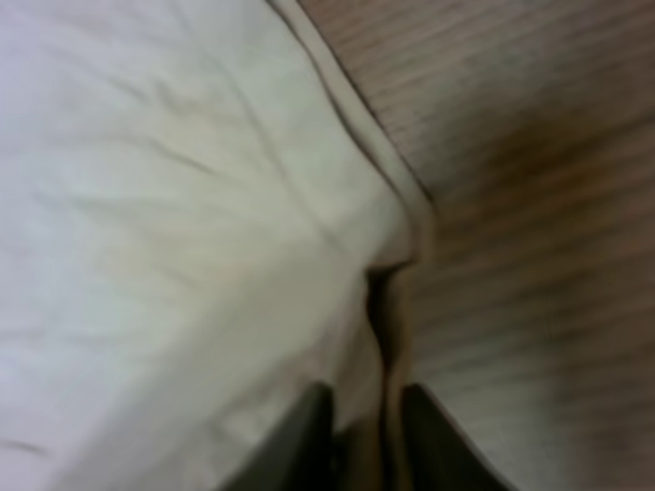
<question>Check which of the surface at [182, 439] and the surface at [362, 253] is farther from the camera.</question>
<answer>the surface at [182, 439]</answer>
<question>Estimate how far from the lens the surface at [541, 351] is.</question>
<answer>roughly 14.4 cm</answer>
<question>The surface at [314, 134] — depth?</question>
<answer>roughly 15.2 cm</answer>
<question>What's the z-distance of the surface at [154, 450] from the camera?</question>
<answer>roughly 21.7 cm</answer>
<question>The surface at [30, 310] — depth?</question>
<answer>roughly 22.2 cm</answer>
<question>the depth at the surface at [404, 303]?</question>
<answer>roughly 15.5 cm</answer>
